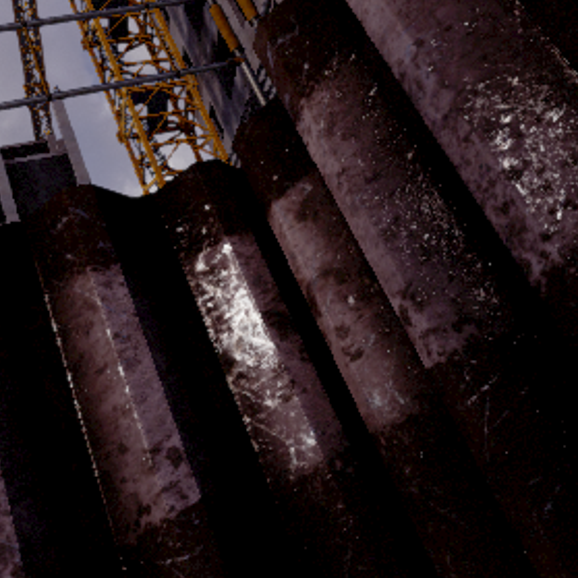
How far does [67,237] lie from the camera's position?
236 cm

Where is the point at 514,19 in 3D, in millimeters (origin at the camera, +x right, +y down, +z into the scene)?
(453, -540, 1297)

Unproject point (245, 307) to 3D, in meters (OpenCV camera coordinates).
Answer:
(-0.15, 0.06, 2.36)

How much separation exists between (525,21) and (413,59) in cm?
24

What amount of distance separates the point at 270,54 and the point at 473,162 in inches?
38.6

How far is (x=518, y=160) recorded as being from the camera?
4.13ft

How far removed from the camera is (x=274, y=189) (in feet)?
7.82

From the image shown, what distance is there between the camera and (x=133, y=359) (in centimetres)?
216

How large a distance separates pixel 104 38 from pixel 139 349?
78.2ft

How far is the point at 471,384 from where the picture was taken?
1588 millimetres

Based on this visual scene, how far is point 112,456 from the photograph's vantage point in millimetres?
2087

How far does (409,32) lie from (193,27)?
3237 cm

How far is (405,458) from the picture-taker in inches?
78.8

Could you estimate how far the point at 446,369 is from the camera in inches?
64.4

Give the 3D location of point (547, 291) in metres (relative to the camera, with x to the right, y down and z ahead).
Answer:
(0.49, 0.00, 1.25)

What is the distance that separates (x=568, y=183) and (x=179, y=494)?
4.58 feet

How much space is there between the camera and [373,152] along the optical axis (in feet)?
5.93
